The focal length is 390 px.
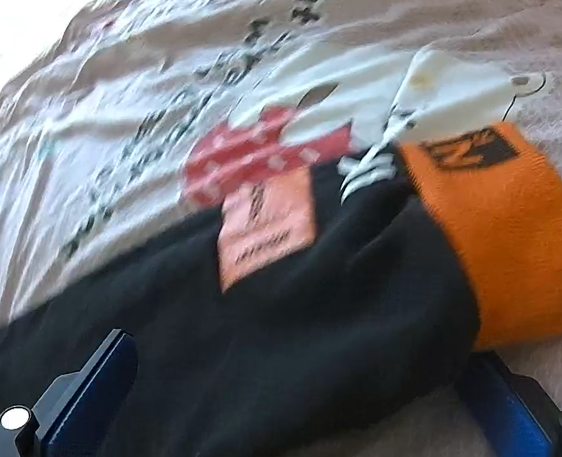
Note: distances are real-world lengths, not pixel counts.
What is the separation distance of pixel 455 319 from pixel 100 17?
0.634 metres

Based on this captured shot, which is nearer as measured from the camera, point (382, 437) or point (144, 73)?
point (382, 437)

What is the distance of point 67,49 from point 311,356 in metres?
0.581

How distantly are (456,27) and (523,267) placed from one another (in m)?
0.150

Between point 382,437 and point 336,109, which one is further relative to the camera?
point 336,109

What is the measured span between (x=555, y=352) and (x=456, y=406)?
32 millimetres

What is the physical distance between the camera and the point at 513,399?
70 millimetres

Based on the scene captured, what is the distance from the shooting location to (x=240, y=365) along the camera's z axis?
0.112 metres

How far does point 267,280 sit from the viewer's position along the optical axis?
0.117 m

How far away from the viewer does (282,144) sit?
0.575 feet

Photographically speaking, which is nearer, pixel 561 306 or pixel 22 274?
pixel 561 306

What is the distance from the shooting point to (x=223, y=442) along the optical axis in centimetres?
9.8

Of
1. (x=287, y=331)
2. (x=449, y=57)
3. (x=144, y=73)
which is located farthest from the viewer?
(x=144, y=73)

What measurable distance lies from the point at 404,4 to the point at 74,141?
0.269m

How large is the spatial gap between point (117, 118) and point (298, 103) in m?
0.157

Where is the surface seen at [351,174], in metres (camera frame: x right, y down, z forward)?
(0.023, -0.018, 0.127)

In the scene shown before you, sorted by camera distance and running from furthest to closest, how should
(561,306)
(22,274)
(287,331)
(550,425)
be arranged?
1. (22,274)
2. (287,331)
3. (561,306)
4. (550,425)

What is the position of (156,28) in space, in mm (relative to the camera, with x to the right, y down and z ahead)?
(-115, -181, 311)

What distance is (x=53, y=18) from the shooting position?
108.7 centimetres

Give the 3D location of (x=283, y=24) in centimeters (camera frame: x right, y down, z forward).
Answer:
(0.1, -13.5, 23.5)

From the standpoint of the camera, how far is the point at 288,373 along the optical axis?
98 mm

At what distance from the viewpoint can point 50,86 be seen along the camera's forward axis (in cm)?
41.0

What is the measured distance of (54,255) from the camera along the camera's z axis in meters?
0.215
